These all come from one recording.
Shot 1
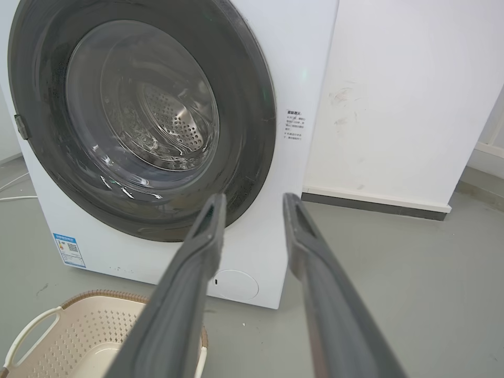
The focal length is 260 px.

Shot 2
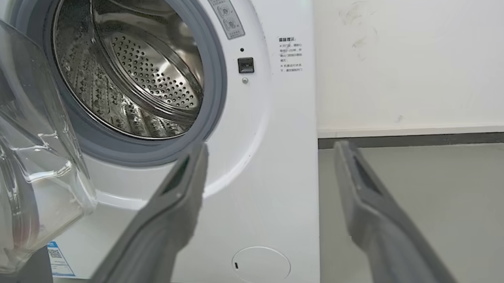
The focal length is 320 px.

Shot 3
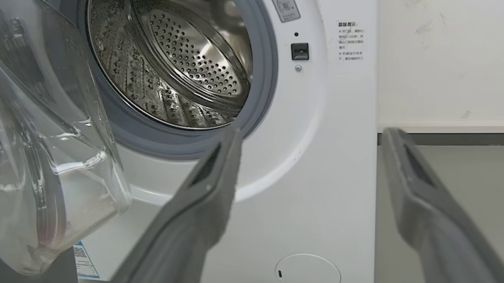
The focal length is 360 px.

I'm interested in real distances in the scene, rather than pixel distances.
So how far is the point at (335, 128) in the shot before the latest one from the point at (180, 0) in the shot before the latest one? 785mm
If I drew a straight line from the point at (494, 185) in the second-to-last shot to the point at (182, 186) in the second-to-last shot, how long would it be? 1045mm
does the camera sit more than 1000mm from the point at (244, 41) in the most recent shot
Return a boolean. False
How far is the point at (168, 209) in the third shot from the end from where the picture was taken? 517mm
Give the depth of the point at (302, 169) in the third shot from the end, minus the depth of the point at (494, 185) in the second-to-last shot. -415mm
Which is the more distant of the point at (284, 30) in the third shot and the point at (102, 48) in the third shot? The point at (102, 48) in the third shot
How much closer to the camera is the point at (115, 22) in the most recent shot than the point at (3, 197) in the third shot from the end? 207mm
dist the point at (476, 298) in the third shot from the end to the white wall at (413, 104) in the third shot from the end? 640mm
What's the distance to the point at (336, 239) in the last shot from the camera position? 569mm
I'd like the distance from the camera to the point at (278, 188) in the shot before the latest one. 529mm
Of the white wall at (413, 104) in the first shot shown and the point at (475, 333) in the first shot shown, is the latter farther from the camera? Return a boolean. False
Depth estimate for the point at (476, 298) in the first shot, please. 757mm
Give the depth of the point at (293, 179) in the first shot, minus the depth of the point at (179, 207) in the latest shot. 376mm
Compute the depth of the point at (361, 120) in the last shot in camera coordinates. 454mm
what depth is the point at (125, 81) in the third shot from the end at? 478mm
